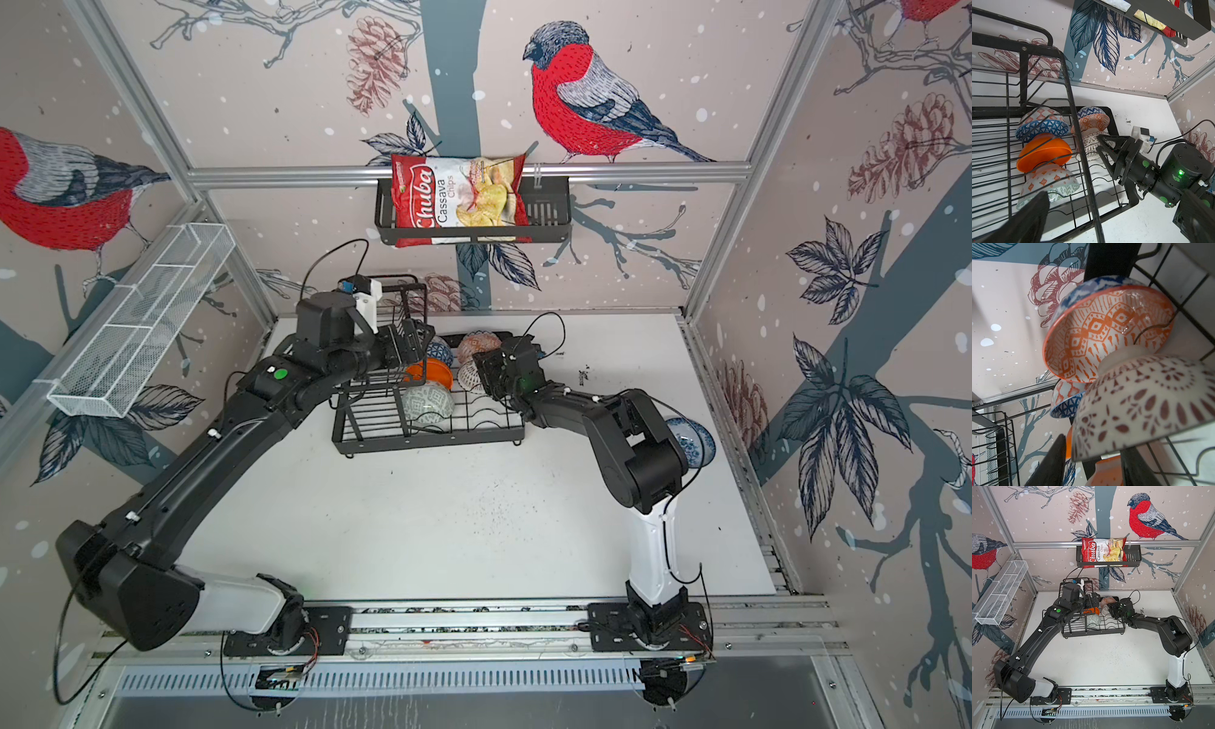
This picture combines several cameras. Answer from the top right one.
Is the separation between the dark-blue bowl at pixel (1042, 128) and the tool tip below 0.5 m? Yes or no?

yes

